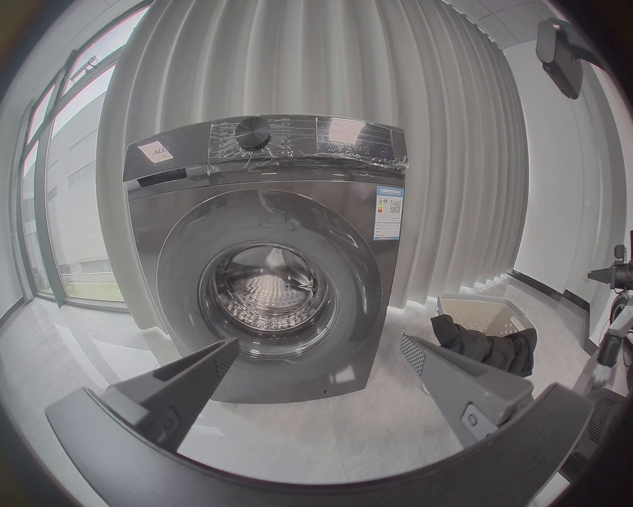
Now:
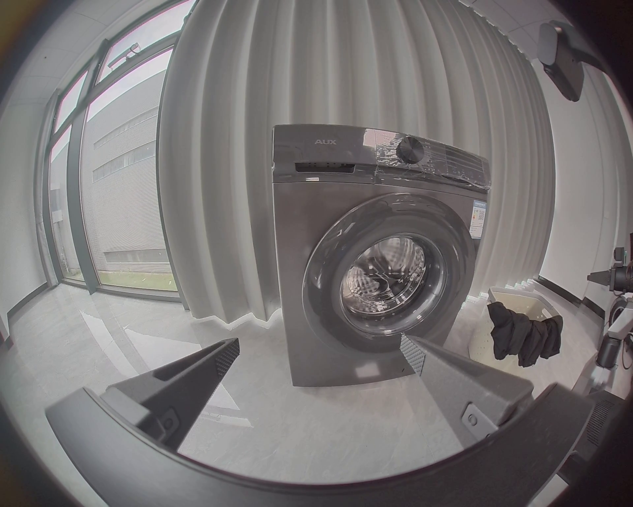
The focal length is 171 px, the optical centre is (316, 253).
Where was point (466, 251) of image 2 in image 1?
[367, 256]
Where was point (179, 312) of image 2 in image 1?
[129, 323]
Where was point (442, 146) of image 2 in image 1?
[313, 118]
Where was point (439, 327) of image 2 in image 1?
[345, 352]
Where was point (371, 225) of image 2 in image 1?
[205, 235]
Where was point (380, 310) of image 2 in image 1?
[277, 327]
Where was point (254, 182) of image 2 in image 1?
hidden
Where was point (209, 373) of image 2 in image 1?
on the gripper
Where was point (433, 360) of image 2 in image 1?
on the gripper
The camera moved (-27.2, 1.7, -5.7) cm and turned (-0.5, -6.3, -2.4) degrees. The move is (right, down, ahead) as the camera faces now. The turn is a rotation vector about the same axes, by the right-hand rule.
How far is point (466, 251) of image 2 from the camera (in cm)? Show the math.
In image 1: (367, 256)
Lens distortion: too large to triangulate
Depth ≈ 35.8 cm
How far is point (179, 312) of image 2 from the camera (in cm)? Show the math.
In image 1: (129, 323)
Lens distortion: too large to triangulate
Depth ≈ 95.2 cm
